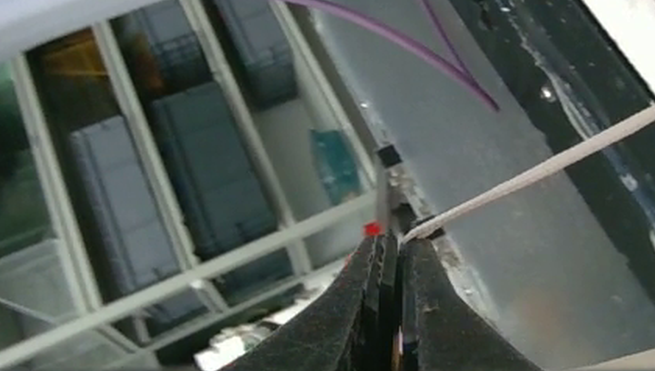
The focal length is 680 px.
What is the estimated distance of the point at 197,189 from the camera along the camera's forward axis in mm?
2304

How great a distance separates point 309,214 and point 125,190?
0.61 meters

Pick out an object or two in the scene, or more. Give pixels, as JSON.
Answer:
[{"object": "taut lace strand", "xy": [604, 142]}]

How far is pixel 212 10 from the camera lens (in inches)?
104.73

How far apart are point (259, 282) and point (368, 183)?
0.53 m

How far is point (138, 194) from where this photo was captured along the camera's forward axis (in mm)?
2341

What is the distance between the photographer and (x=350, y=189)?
2362 mm

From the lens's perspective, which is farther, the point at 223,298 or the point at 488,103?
the point at 223,298

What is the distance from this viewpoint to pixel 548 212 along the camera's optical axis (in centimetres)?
51.4

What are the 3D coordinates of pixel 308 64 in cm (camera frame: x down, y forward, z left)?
(-45.0, 254.3, 6.6)

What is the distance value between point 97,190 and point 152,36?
24.64 inches

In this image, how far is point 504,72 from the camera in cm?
48.2

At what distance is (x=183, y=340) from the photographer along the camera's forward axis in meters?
2.57

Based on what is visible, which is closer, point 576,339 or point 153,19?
point 576,339

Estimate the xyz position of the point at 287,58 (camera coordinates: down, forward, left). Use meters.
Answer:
(-0.491, 2.645, 0.146)

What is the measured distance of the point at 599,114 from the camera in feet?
1.27

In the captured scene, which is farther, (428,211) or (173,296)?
(173,296)

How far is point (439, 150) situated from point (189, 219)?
165.0 centimetres
